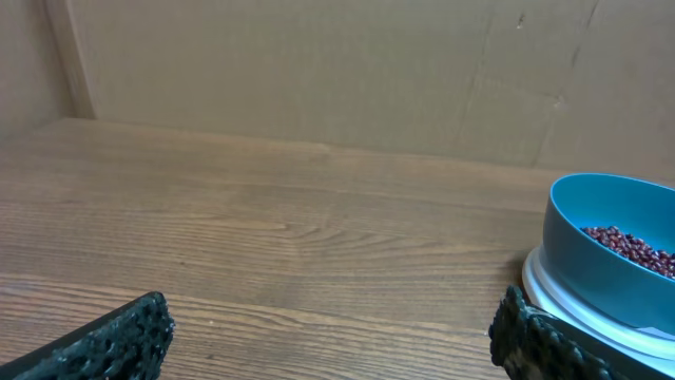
<question>Check which is nearer my gripper tips — the white scale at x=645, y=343 or the blue bowl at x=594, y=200.
A: the blue bowl B: the white scale</question>
<answer>B</answer>
